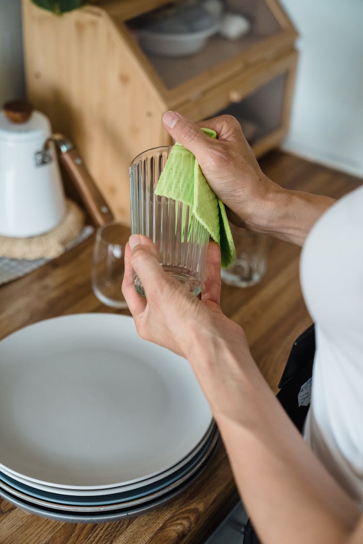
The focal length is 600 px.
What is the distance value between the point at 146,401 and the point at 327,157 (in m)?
0.95

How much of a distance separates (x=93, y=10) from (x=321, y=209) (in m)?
0.56

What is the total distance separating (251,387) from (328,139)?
1.11m

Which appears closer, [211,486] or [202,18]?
[211,486]

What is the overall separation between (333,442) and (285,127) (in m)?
1.10

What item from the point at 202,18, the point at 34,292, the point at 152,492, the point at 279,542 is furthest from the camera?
the point at 202,18

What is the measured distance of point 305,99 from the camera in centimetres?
149

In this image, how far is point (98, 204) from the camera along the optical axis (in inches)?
40.4

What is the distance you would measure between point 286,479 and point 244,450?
4cm

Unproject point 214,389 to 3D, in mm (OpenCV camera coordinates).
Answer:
(28, 99, 509)

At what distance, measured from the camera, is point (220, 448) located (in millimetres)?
738

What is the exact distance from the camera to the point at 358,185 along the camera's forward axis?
1.38 metres

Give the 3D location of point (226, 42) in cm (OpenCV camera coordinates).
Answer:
(9, -48, 126)

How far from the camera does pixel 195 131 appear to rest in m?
0.67

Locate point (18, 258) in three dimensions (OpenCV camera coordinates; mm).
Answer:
(-279, -23, 1034)

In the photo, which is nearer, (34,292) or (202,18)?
(34,292)

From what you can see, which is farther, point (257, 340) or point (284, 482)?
point (257, 340)

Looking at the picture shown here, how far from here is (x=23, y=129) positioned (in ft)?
3.24

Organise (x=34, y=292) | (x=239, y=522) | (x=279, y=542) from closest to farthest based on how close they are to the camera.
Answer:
1. (x=279, y=542)
2. (x=239, y=522)
3. (x=34, y=292)

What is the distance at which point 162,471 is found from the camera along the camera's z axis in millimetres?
644

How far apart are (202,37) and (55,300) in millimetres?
634

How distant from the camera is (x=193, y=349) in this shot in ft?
1.77

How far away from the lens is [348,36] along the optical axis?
136cm
